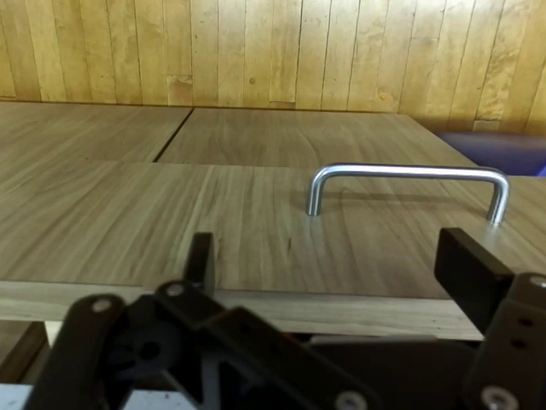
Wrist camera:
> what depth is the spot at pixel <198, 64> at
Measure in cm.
92.2 centimeters.
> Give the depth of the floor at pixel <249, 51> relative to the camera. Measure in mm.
916 millimeters.
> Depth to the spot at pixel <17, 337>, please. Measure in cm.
24.3 centimeters.
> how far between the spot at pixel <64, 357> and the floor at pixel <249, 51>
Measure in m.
0.907 meters.
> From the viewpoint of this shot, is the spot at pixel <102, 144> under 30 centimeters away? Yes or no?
No.
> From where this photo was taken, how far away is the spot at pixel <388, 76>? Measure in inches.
37.2 inches.
